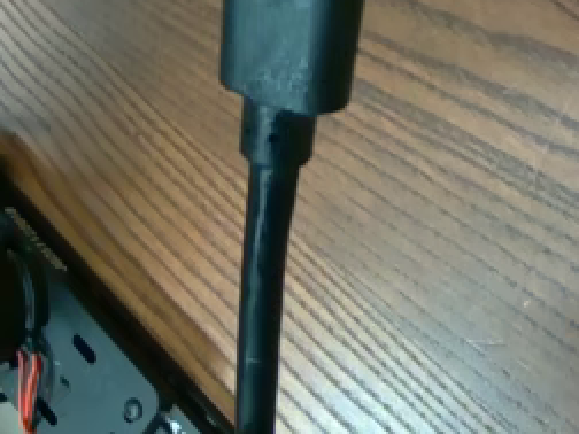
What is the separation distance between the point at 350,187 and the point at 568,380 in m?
0.10

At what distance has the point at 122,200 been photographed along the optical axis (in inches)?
13.47

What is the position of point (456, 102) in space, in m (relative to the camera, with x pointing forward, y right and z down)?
(0.264, 0.058, -0.040)

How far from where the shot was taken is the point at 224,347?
0.32 meters

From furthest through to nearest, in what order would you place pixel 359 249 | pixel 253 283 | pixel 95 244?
pixel 95 244 > pixel 359 249 > pixel 253 283

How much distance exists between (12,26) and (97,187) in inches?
3.88

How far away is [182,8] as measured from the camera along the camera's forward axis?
0.32m

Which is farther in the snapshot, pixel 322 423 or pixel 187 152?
pixel 187 152

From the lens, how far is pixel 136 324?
33.6 centimetres

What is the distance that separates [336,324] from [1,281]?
141 mm

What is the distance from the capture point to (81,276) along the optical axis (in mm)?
345

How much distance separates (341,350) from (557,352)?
0.08m

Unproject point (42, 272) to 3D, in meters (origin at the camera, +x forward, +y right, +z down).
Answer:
(0.328, -0.110, 0.025)

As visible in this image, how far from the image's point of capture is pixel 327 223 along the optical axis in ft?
0.95

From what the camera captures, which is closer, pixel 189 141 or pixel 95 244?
pixel 189 141

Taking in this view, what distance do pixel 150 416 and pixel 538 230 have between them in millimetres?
169

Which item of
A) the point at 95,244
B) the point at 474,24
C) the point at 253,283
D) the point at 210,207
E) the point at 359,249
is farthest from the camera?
the point at 95,244

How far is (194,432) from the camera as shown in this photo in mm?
304

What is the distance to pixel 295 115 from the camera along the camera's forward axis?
0.264 feet

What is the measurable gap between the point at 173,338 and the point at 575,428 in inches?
6.66

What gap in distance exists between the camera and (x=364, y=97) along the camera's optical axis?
0.923 feet

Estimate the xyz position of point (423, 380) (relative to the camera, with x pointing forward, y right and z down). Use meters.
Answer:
(0.275, 0.049, 0.060)
